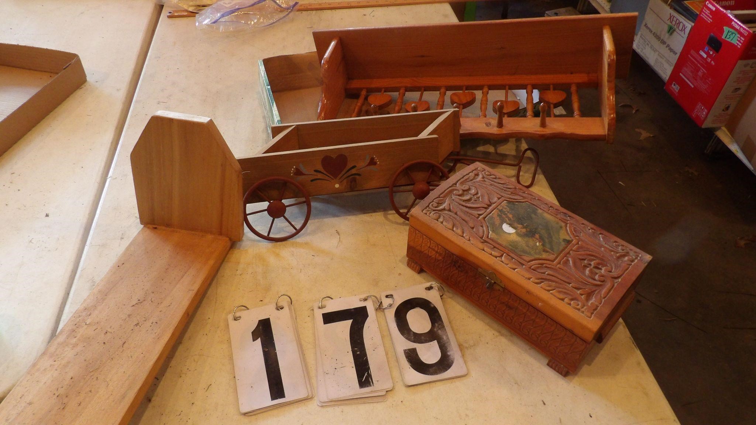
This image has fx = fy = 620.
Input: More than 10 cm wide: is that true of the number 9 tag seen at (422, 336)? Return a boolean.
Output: False
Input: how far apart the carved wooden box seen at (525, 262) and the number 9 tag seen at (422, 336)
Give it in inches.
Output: 6
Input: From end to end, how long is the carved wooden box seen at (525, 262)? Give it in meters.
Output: 0.26
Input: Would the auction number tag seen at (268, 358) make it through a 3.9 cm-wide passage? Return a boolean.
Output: False
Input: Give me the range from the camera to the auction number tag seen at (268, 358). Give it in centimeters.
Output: 70
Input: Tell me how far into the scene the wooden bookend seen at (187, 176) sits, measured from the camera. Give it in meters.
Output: 0.76
